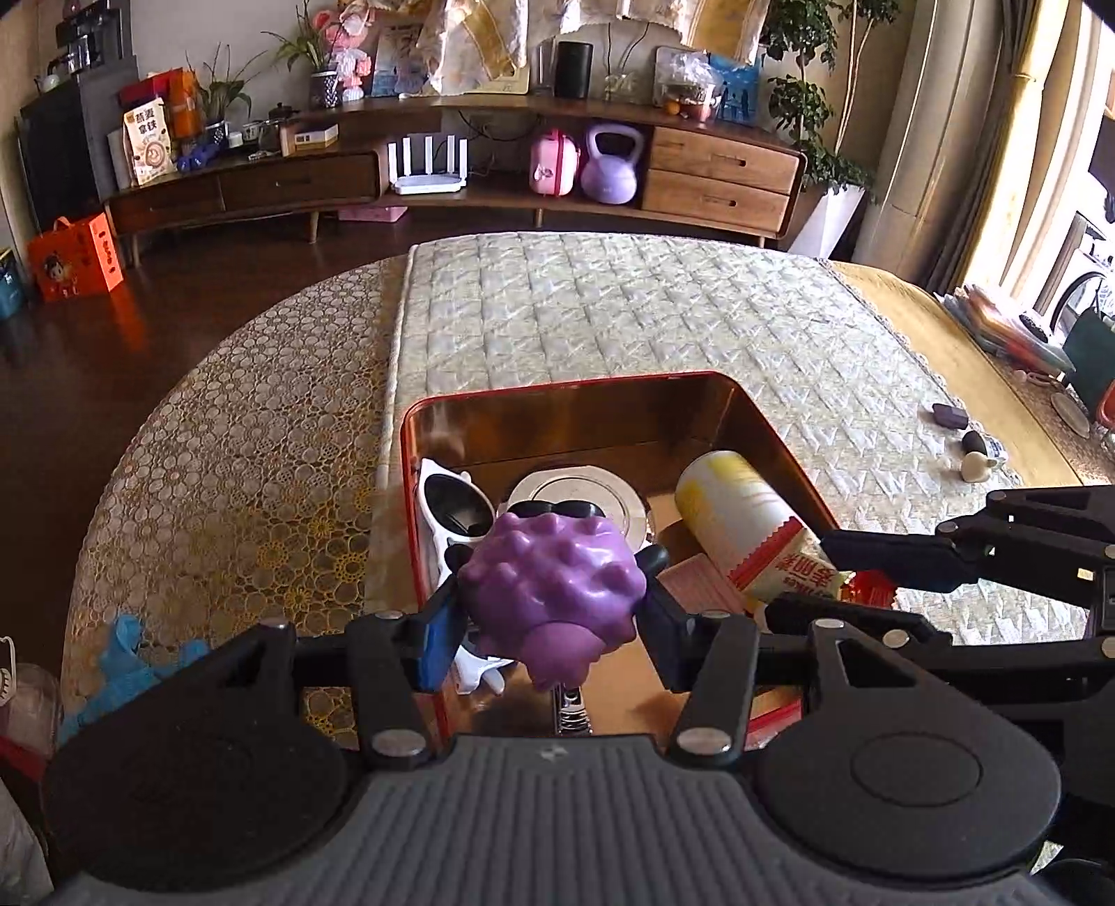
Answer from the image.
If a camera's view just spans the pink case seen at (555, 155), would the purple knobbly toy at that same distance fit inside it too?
yes
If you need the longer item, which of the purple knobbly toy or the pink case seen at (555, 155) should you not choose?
the purple knobbly toy
